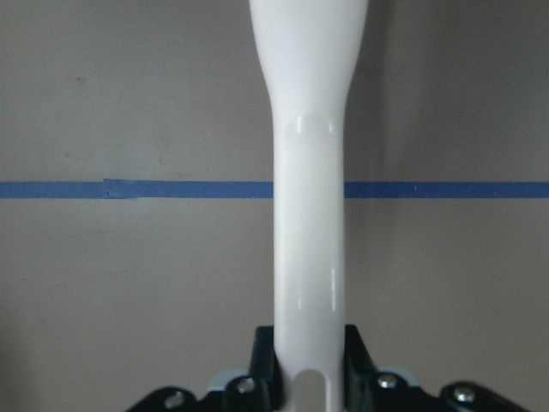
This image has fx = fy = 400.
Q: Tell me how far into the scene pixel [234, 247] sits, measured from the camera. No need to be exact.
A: About 23 cm from the camera.
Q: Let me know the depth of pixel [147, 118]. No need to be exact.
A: About 21 cm from the camera.
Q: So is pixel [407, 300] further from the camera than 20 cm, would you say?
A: yes
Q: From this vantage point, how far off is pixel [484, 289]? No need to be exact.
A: It's roughly 25 cm from the lens.
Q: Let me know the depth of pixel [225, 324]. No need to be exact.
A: Estimated at 25 cm.
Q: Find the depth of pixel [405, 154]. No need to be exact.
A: About 22 cm.
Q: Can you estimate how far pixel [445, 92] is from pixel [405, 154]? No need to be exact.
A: I get 4 cm.
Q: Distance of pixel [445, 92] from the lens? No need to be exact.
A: The depth is 21 cm.
